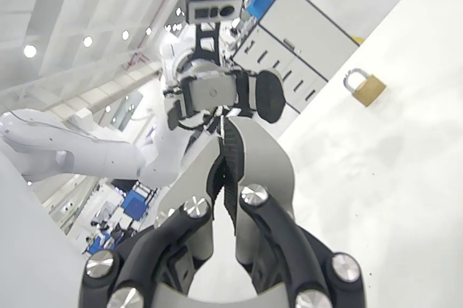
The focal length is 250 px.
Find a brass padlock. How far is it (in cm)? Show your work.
Location: (371, 88)
Edges: (353, 95), (371, 74)
Span in the image = sqrt((371 - 353)**2 + (95 - 74)**2) = 28 px
Real span ~ 4.2 cm
Distance = focal length * real span / span in the image = 250 * 4.2 / 28 = 37.5 cm
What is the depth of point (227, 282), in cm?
48.1
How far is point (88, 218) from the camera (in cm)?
488.4
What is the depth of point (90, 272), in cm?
7.1
